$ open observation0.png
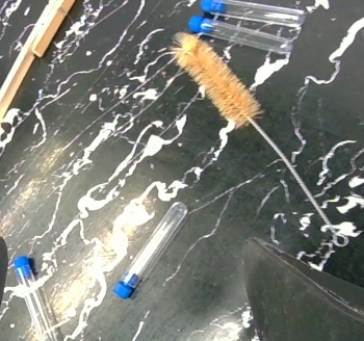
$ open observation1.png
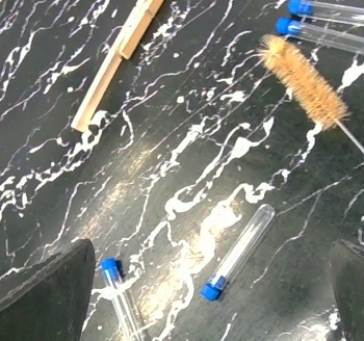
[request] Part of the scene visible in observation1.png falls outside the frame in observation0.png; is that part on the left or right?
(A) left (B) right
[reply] A
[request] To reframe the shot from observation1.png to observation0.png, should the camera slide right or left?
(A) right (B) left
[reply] A
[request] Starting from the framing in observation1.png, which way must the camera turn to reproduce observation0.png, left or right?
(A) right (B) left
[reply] A
